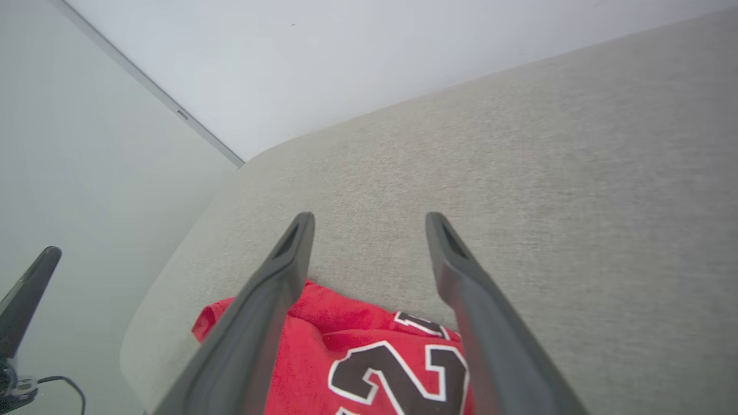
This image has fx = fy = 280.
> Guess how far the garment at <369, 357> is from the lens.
17.1cm
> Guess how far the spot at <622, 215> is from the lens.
16.6cm
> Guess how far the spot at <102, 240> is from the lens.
73.7cm
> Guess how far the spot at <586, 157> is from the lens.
20.2cm
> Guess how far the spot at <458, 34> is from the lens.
47.6cm
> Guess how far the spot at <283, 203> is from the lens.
40.9cm
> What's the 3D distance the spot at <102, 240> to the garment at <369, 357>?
91.4cm
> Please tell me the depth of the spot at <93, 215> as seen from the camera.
72.4cm
